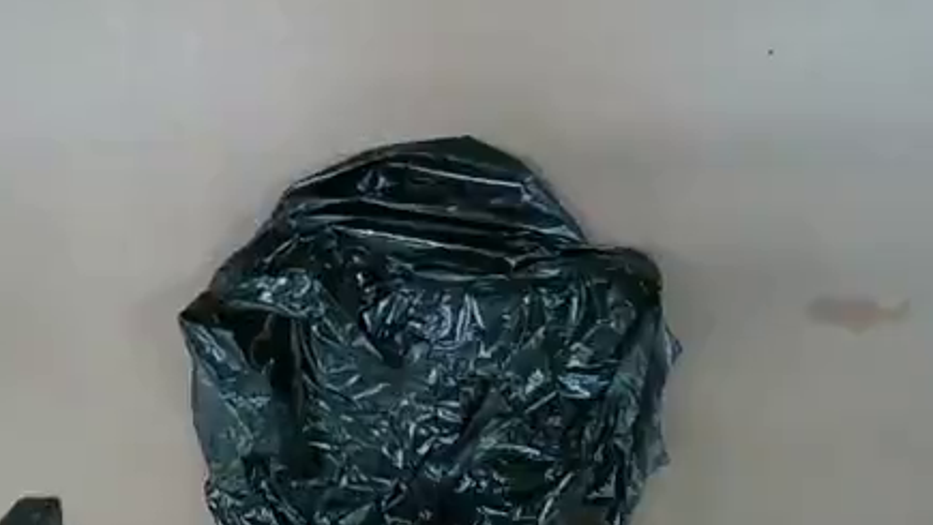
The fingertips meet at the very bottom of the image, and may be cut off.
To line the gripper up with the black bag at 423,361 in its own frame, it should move 48 millimeters to the right and 86 millimeters down.
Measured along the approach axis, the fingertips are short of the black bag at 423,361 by 429 millimeters.
